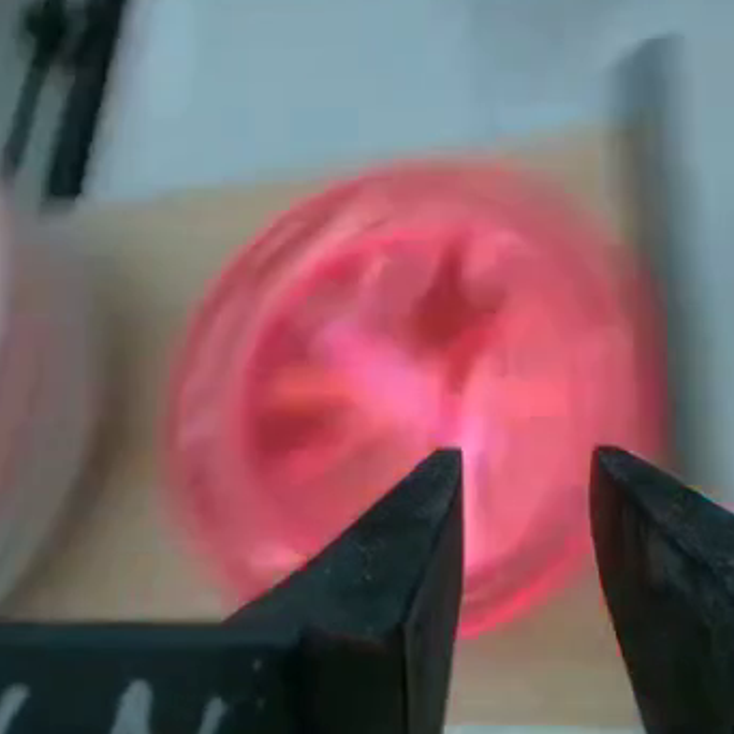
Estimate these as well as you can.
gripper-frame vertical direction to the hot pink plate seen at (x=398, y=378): Down.
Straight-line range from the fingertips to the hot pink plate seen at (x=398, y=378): 0.13 m.
